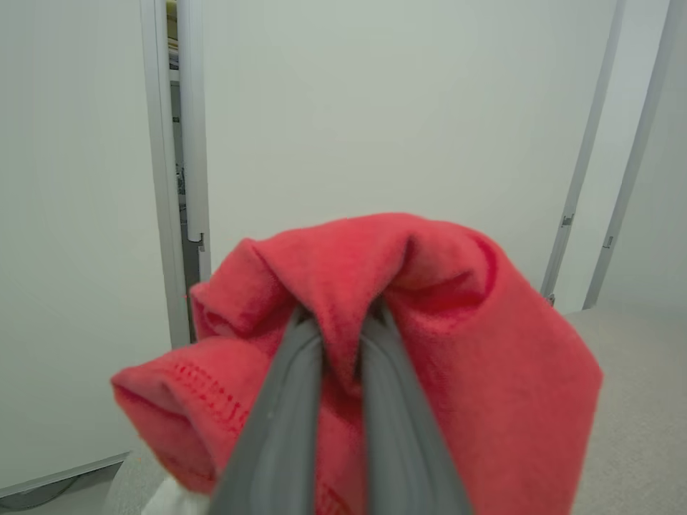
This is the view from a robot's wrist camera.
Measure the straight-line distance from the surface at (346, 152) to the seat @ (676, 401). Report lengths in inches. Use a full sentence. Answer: The surface at (346, 152) and the seat @ (676, 401) sit about 25.2 in from each other.
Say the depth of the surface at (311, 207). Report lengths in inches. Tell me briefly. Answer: The depth at the surface at (311, 207) is 26.0 in.
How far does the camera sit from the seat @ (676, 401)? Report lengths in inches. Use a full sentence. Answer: In this image, the depth of the seat @ (676, 401) is roughly 18.4 in.
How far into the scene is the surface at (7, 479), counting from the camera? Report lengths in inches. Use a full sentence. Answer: The camera is separated from the surface at (7, 479) by 22.2 in.
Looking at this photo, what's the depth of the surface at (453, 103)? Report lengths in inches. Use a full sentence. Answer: In camera coordinates, the surface at (453, 103) has a depth of 28.3 in.
